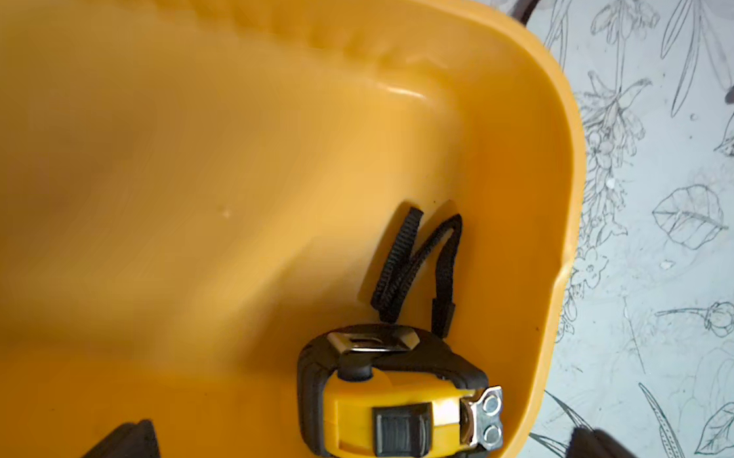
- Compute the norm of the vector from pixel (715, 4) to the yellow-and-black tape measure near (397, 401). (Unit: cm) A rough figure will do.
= 25
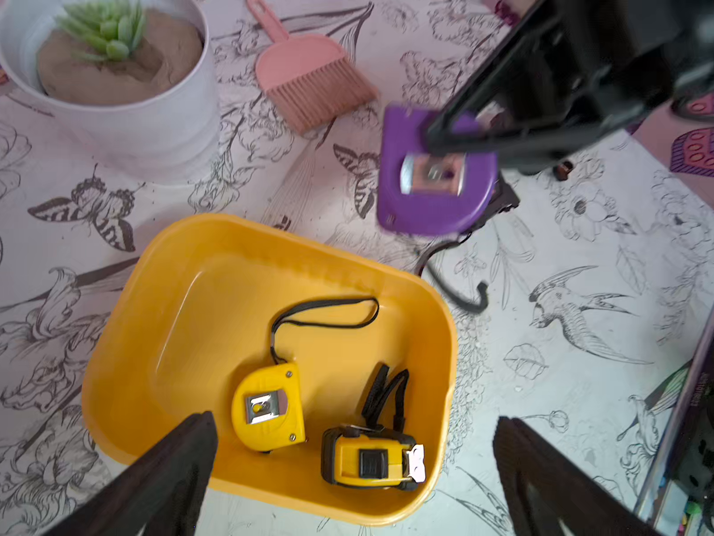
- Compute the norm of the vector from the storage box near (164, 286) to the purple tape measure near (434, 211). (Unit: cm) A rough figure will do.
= 22
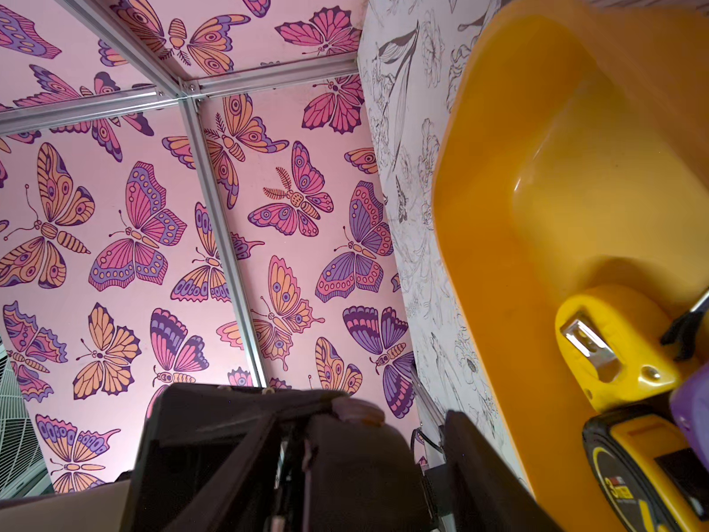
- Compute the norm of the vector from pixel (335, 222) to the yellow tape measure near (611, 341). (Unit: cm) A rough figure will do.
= 65
